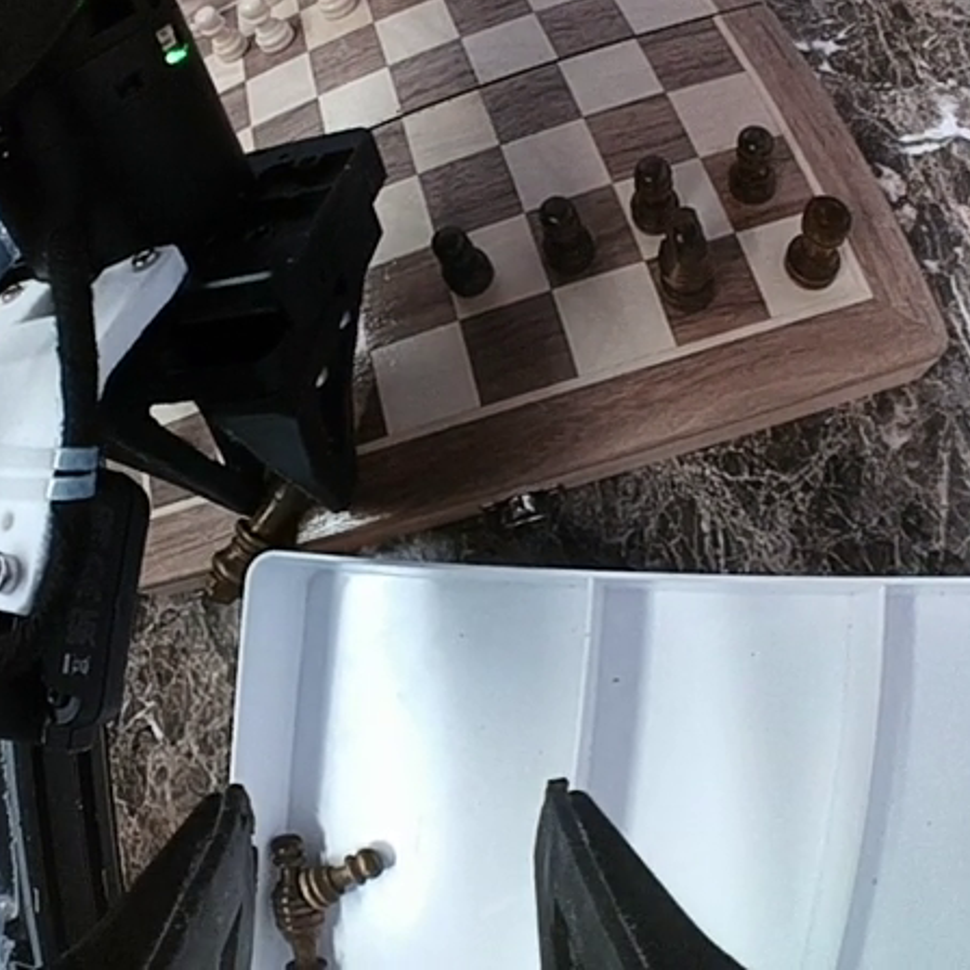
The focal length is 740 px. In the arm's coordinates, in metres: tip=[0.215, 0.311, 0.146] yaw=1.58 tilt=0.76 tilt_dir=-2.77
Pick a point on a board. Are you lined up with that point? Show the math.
Board: at (512, 83)
Where the gripper would land, going straight down: (536, 724)
Offset right in the picture ≈ 0.009 m (as if seen from straight overhead; perspective puts the point's pixel left of the landing spot)
Offset up in the picture ≈ 0.216 m
Picture right, in the arm's axes = (cos(yaw), sin(yaw)) = (cos(1.58), sin(1.58)) = (-0.009, 1.000)
Picture up, in the arm's axes = (-sin(yaw), cos(yaw)) = (-1.000, -0.009)
Move = offset right * picture right + offset up * picture up = 0.009 * (-0.009, 1.000) + 0.216 * (-1.000, -0.009) = (-0.216, 0.007) m
Target = tip + move = (0.215, 0.311) + (-0.216, 0.007) = (-0.001, 0.318) m
Length of the move = sqrt((-0.216)^2 + 0.007^2) = 0.216 m
Lined up (within 0.02 m)? 0.216 >= 0.02, so no
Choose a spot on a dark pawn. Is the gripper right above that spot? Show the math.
Dark pawn: at (468, 271)
Where the gripper would land, going straight down: (536, 724)
Offset right in the picture ≈ -0.010 m
Offset up in the picture ≈ 0.136 m
Picture right, in the arm's axes = (cos(yaw), sin(yaw)) = (cos(1.58), sin(1.58)) = (-0.009, 1.000)
Picture up, in the arm's axes = (-sin(yaw), cos(yaw)) = (-1.000, -0.009)
Move = offset right * picture right + offset up * picture up = -0.010 * (-0.009, 1.000) + 0.136 * (-1.000, -0.009) = (-0.136, -0.011) m
Target = tip + move = (0.215, 0.311) + (-0.136, -0.011) = (0.079, 0.300) m
Length of the move = sqrt((-0.136)^2 + (-0.011)^2) = 0.136 m
Lined up (within 0.02 m)? 0.136 >= 0.02, so no
